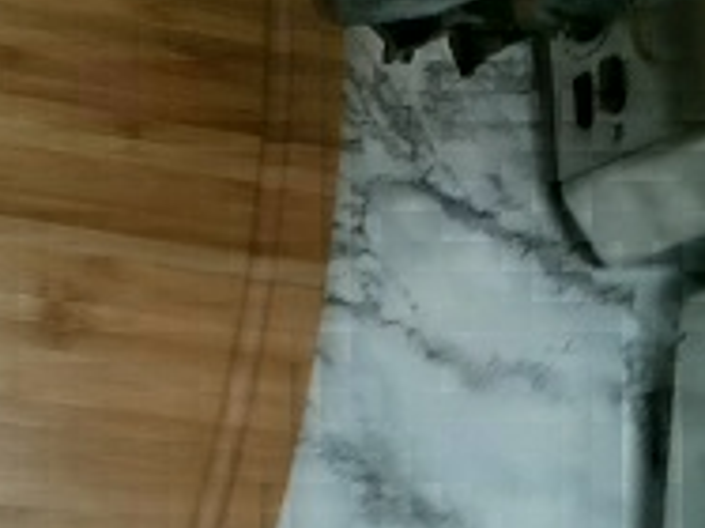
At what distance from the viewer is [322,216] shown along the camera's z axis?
359 millimetres

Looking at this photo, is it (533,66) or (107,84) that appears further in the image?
(533,66)

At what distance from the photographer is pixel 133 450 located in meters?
0.329

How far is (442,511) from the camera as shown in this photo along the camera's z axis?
375mm

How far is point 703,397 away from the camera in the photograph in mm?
357

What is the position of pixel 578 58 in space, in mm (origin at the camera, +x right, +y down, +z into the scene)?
(68, -63, 364)

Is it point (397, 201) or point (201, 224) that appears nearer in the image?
point (201, 224)

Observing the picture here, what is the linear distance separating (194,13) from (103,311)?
0.318 feet

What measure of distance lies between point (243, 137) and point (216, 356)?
0.068m

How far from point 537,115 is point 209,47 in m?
0.121

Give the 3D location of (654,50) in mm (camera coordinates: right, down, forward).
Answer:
(82, -58, 328)

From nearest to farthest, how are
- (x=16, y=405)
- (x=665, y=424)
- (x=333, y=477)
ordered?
1. (x=16, y=405)
2. (x=333, y=477)
3. (x=665, y=424)

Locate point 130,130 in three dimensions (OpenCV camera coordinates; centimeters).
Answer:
(-6.6, -4.0, 34.4)

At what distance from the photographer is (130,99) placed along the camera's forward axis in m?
0.345

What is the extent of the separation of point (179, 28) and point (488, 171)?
0.116 meters

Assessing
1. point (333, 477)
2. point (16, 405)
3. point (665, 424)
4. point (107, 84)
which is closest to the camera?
point (16, 405)

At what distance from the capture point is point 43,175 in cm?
33.3

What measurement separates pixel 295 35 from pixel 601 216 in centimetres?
10.9

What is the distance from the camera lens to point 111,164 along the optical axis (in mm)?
340

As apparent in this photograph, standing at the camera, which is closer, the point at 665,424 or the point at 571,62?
the point at 571,62

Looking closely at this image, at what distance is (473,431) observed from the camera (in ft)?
1.256

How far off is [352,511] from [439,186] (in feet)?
0.363

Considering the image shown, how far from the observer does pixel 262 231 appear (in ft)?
1.156
